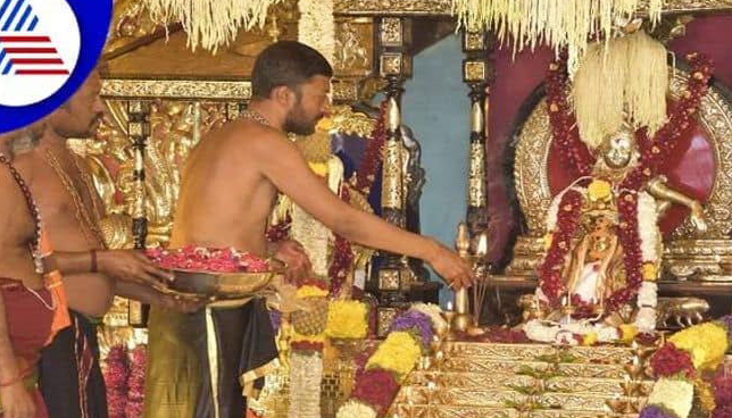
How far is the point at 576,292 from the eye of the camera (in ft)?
56.8

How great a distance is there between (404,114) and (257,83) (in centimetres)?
886

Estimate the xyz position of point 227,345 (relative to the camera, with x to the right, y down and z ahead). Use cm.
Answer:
(-63, 62, 1156)

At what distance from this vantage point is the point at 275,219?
64.0 feet

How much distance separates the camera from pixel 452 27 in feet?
67.1

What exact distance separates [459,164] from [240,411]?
29.9 ft

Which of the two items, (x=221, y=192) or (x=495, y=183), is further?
(x=495, y=183)

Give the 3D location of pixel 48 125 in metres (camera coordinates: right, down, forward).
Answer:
(-1.36, -0.36, 10.96)

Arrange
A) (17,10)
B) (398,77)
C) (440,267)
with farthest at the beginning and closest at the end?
(398,77)
(17,10)
(440,267)

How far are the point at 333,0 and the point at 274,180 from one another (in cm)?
565

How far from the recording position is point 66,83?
47.4ft

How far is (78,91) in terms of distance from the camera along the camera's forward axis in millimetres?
10980

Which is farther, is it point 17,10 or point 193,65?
point 193,65

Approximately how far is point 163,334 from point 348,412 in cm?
273

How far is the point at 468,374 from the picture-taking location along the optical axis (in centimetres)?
1489

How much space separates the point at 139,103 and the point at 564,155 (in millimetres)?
3504

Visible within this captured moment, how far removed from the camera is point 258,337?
11.8 metres

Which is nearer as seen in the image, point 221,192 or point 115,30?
point 221,192

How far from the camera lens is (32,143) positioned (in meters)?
10.00

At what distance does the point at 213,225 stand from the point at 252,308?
49 centimetres

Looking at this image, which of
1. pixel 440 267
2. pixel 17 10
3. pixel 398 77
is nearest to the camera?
pixel 440 267

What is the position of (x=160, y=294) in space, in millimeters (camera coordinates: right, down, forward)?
(-915, 383, 11378)

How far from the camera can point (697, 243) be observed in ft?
61.7
